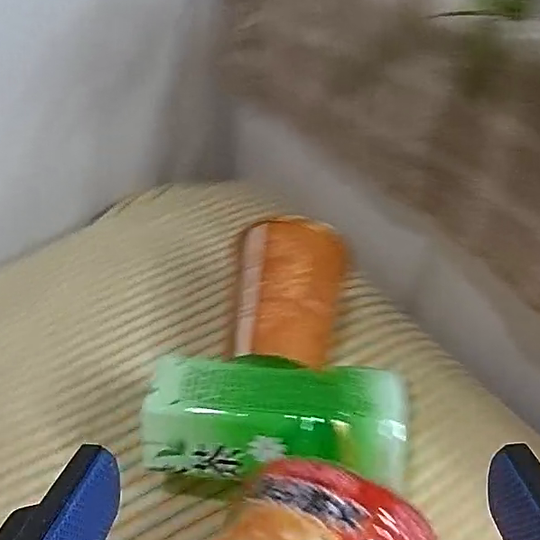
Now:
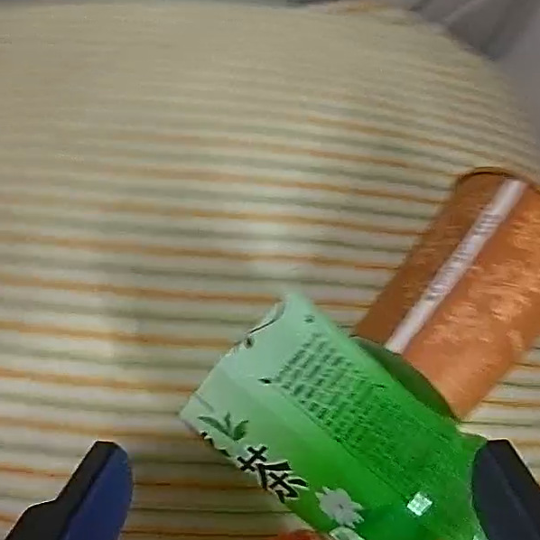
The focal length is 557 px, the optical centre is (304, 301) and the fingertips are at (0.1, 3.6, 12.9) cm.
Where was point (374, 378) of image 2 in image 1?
[240, 369]
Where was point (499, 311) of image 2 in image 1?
[290, 294]
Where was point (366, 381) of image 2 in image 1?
[235, 372]
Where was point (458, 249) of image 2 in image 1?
[244, 281]
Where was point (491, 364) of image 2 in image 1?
[310, 325]
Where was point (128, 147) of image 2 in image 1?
[30, 363]
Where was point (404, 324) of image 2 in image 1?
[238, 337]
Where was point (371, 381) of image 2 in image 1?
[238, 371]
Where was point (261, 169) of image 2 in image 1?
[119, 329]
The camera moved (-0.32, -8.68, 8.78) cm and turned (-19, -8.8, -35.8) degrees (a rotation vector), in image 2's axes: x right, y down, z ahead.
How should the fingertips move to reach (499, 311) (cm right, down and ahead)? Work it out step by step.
Same point in image 1: (290, 294)
Lens distortion: small
Without the rotation = (290, 294) rotated by (19, 8.8, 35.8) degrees = (439, 133)
Parallax in y = 133 - 311 = -178 px
Pixels from centre = 133 - 301 = -168 px
Depth = (focal length * move down - pixels from centre * move ahead) / parallax = (557 * (-8.68) - (-168) * 8.78) / (-178) = (-4834.76 - (-1475.04)) / (-178) = -3359.72 / (-178) = 18.9 cm
Right of the camera ~ 6.9 cm
Down from the camera ~ 0.4 cm
Offset = (right, down, depth) - fingertips = (6.9, 0.4, 18.9) - (0.1, 3.6, 12.9) = (6.8, -3.2, 6.0) cm
Would the fingertips close on that exact spot? no
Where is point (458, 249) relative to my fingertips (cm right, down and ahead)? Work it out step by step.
Same point in image 1: (244, 281)
Lens distortion: small
Without the rotation = (244, 281) rotated by (19, 8.8, 35.8) degrees = (408, 92)
Parallax in y = 92 - 249 = -157 px
Pixels from centre = 92 - 301 = -209 px
Depth = (focal length * move down - pixels from centre * move ahead) / parallax = (557 * (-8.68) - (-209) * 8.78) / (-157) = (-4834.76 - (-1835.02)) / (-157) = -2999.74 / (-157) = 19.1 cm
Right of the camera = (x - centre x) * depth / focal length = (458 - 304) * 19.1 / 557 = 5.3 cm
Down from the camera = (y - centre y) * depth / focal length = (249 - 301) * 19.1 / 557 = -1.8 cm
Offset = (right, down, depth) - fingertips = (5.3, -1.8, 19.1) - (0.1, 3.6, 12.9) = (5.2, -5.4, 6.2) cm
Would the fingertips close on that exact spot? no
